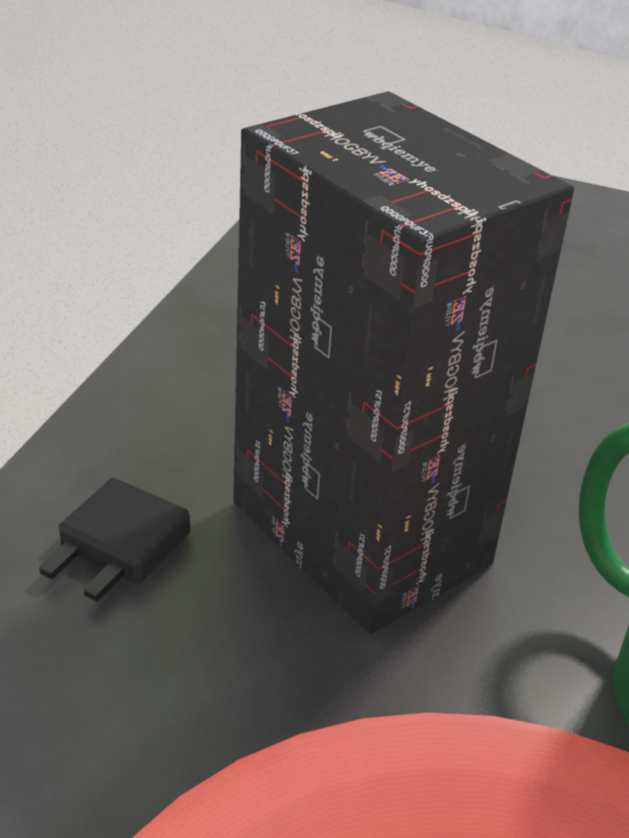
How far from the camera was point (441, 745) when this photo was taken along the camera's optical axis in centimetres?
38.5

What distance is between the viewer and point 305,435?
16.95 inches

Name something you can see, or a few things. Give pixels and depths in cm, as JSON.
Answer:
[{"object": "plug", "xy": [119, 535], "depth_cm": 45.9}]

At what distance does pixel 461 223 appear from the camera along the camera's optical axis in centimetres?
34.8

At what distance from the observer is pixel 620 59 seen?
333.2 cm

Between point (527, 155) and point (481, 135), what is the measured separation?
0.146 metres

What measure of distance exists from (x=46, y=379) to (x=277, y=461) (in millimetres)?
1544

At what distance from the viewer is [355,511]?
42.1 centimetres

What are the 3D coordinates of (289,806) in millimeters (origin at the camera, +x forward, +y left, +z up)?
(366, 8, -124)

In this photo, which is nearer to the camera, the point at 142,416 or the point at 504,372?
the point at 504,372

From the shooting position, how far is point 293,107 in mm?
2911

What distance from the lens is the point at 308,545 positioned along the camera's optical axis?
0.459m

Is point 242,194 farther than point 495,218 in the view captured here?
Yes

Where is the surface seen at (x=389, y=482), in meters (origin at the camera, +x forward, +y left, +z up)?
(0.396, -0.026, -0.022)

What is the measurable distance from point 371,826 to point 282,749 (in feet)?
0.124

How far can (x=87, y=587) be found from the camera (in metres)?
0.443

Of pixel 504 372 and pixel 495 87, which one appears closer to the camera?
pixel 504 372

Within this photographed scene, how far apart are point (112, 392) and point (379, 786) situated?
257 millimetres
